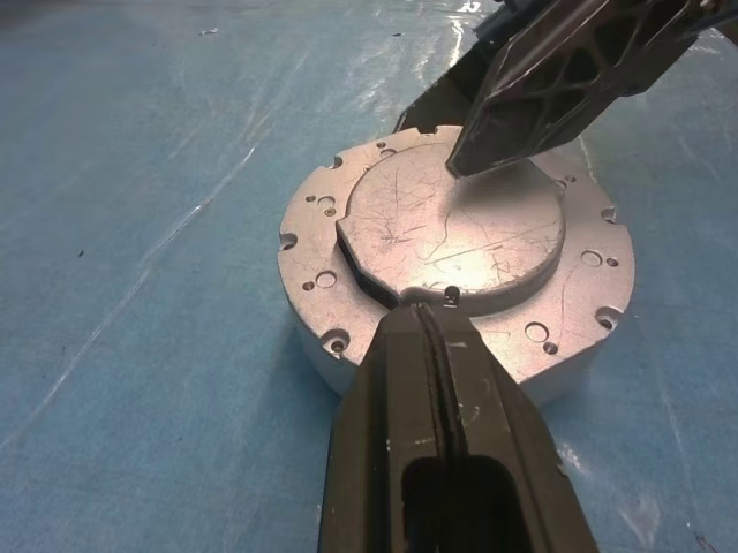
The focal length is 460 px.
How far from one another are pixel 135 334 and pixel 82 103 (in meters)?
0.209

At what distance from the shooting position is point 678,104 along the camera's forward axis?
0.838 feet

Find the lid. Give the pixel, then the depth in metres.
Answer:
(456, 230), 0.114 metres

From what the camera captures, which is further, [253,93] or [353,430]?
[253,93]

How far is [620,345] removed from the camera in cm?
14.6

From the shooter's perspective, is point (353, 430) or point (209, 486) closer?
point (353, 430)

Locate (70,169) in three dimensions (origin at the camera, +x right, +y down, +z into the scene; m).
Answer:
(-0.150, -0.058, 0.223)

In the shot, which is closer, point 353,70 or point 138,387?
point 138,387

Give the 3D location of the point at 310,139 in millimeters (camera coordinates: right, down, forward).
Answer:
(-31, -75, 234)

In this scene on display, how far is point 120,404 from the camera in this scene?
13.4 cm

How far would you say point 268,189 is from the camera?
8.07 inches

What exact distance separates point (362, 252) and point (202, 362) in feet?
0.223

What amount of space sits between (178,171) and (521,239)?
0.174 m

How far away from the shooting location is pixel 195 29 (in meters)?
0.362

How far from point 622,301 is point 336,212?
3.04 inches

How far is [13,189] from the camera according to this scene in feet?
0.701

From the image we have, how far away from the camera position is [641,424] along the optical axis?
128mm

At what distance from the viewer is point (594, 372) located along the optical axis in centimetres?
13.9
